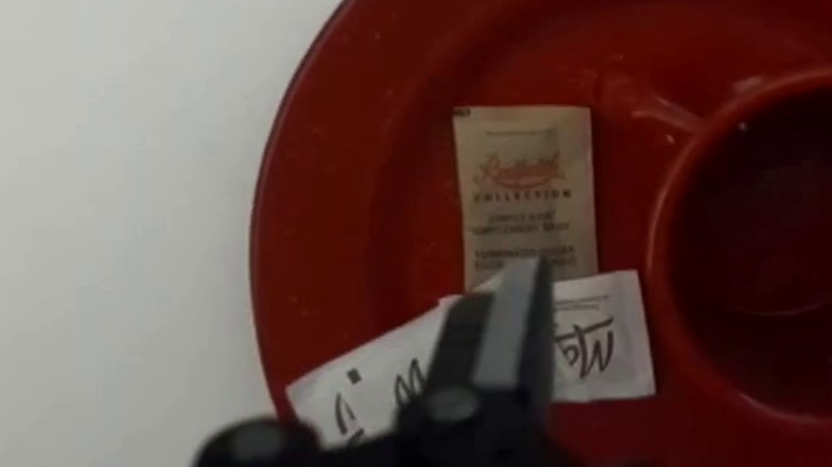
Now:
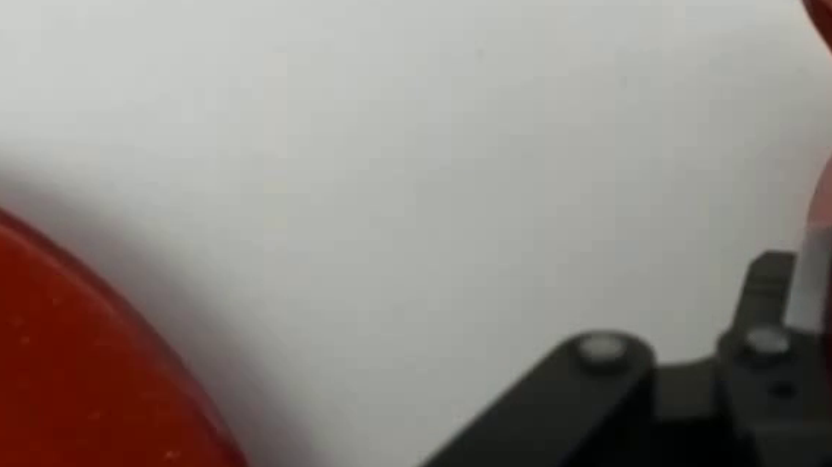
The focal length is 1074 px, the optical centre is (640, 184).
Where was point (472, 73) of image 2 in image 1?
out of view
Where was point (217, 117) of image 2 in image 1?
out of view
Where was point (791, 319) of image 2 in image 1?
on the gripper
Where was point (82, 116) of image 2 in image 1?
out of view
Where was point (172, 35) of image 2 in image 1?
out of view
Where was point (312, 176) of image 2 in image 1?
out of view
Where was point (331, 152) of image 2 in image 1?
out of view
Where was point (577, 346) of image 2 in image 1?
on the gripper
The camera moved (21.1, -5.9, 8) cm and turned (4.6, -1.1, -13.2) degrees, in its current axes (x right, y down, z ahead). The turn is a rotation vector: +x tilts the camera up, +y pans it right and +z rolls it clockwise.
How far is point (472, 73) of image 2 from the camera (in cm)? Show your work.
Match in image 1: out of view, so can't triangulate
Estimated depth ≈ 24.8 cm
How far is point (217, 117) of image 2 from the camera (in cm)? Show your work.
Match in image 1: out of view, so can't triangulate
Estimated depth ≈ 25.1 cm
